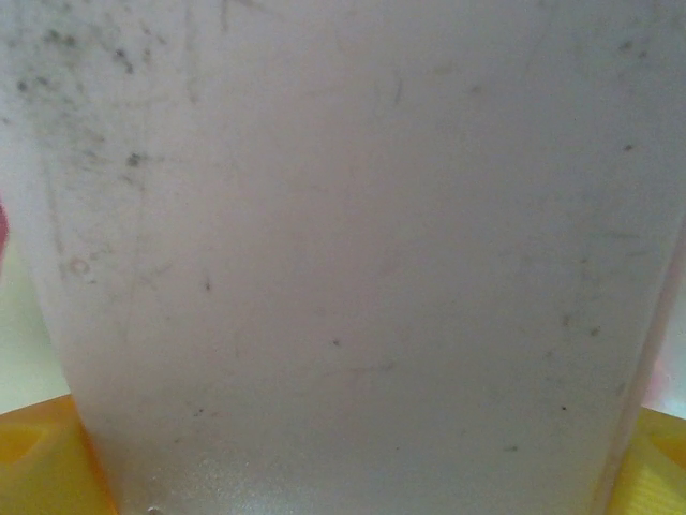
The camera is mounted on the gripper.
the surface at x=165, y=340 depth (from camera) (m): 0.064
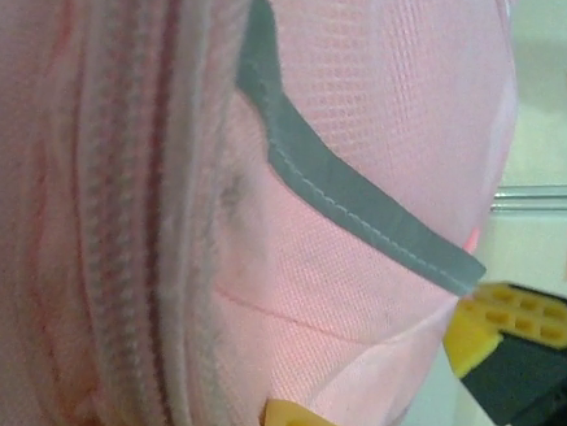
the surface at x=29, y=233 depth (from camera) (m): 0.059
